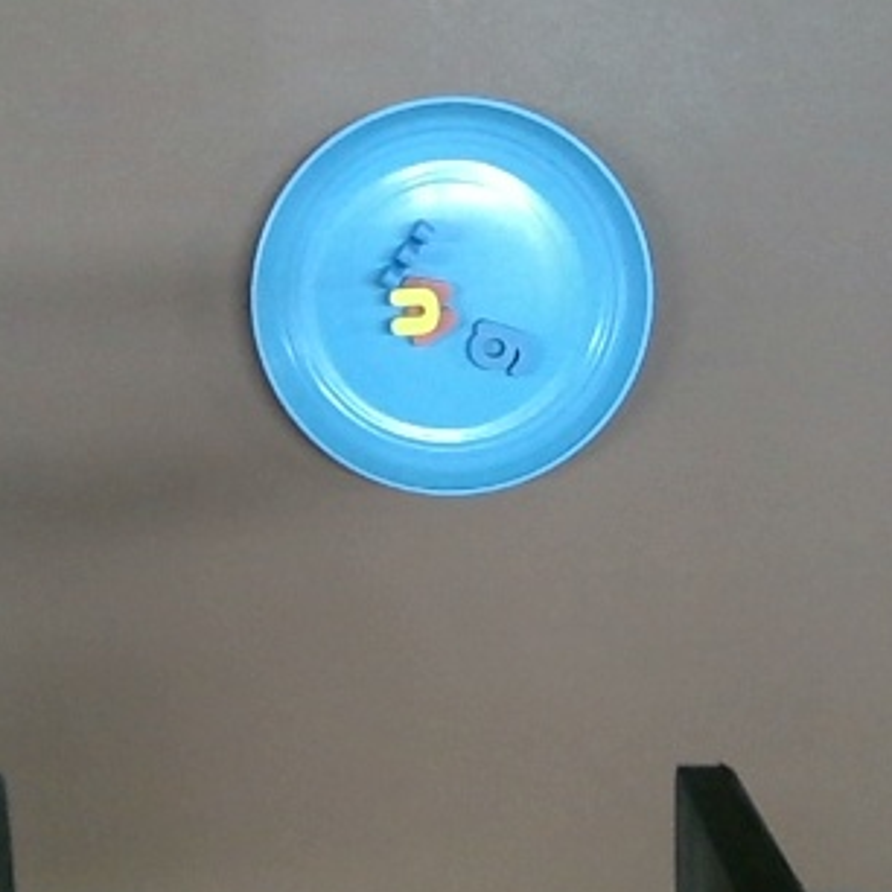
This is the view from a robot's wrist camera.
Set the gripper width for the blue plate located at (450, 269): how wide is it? Approx. 19.7 centimetres
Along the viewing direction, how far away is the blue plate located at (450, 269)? Approx. 57.1 centimetres
